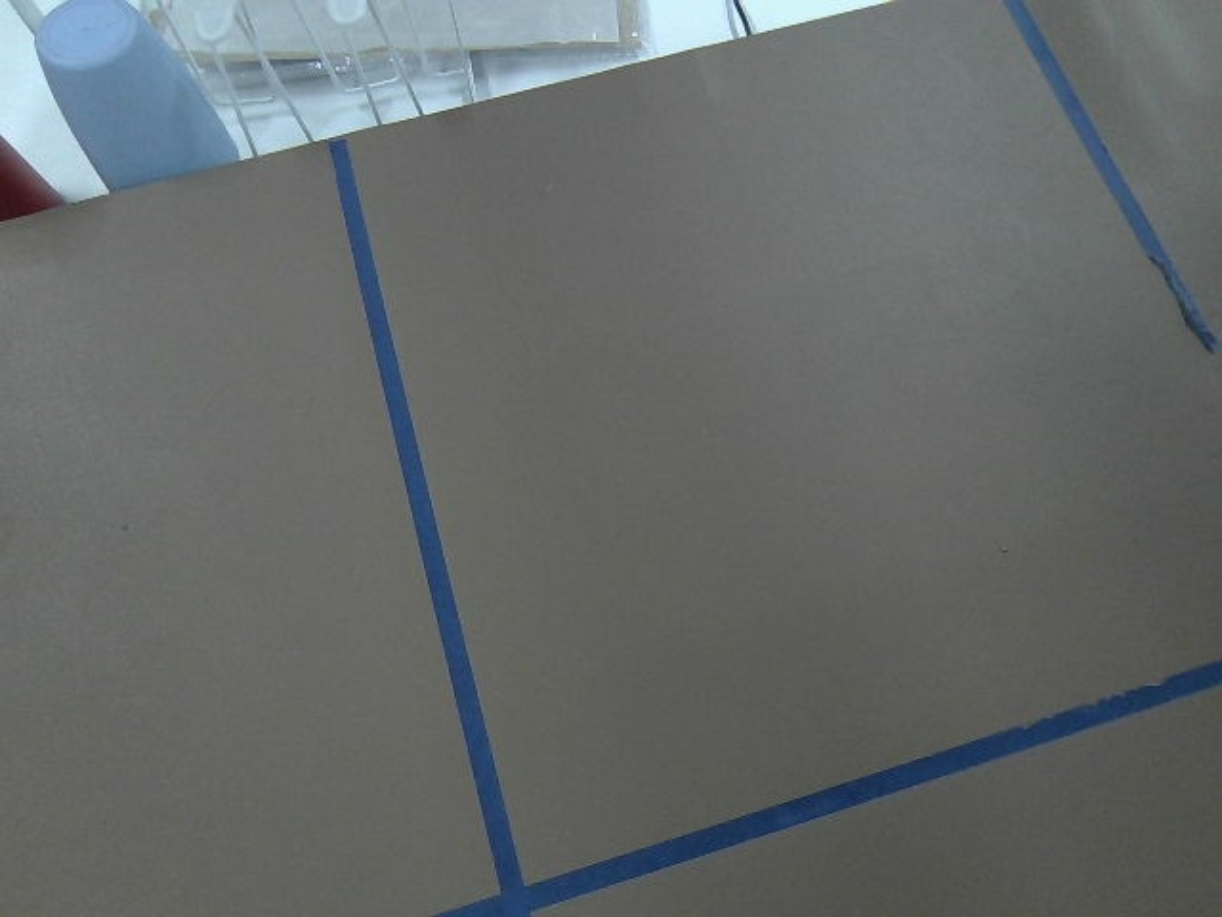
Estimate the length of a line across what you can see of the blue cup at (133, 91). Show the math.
True span ≈ 6.7 cm
Endpoints: (73, 129), (180, 63)
Span in the image = √((180 - 73)² + (129 - 63)²) = 126 px
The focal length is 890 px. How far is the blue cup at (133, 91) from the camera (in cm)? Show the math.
Depth = focal length × true span / span in the image = 890 × 6.7 / 126 = 47.3 cm
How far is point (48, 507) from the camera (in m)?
0.43
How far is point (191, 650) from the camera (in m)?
0.41
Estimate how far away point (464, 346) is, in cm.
45.4
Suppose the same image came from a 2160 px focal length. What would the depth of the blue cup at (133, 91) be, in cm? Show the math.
Depth = focal length × true span / span in the image = 2160 × 6.7 / 126 = 114.9 cm
